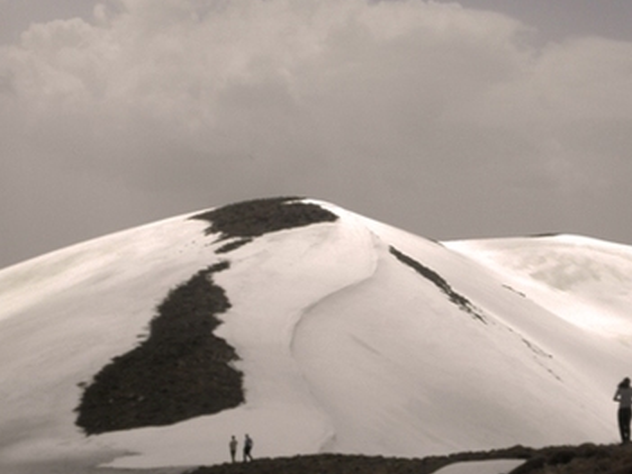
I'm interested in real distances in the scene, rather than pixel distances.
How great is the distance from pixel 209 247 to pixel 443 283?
20688mm

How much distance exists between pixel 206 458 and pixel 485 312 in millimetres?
39174

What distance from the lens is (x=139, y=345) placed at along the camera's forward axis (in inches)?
1729

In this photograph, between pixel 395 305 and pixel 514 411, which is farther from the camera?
pixel 395 305

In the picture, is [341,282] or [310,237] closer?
[341,282]

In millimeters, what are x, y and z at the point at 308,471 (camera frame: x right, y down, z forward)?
(-239, 8052, 26623)

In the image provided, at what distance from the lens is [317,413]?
36953 mm

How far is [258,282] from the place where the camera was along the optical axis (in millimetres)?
57895

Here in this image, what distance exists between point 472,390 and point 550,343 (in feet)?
81.8

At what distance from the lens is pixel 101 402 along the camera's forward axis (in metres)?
37.4

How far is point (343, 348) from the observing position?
155 feet

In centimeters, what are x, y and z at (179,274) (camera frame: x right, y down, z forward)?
(-988, 293, 5950)

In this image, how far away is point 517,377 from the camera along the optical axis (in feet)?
163

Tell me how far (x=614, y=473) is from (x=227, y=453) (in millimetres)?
19186

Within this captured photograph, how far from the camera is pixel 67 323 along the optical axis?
4992 centimetres

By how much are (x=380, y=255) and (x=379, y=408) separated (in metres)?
30.8

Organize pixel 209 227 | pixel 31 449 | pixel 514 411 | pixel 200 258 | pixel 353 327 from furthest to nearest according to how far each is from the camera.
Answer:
pixel 209 227
pixel 200 258
pixel 353 327
pixel 514 411
pixel 31 449

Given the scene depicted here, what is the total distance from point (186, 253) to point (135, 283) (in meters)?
9.95

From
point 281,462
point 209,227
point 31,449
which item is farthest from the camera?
point 209,227

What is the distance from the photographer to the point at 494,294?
77.7m

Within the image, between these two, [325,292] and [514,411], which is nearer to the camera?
[514,411]

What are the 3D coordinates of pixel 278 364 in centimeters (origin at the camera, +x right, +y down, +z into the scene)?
(-198, 694, 4244)

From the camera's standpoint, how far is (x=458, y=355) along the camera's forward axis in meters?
50.0
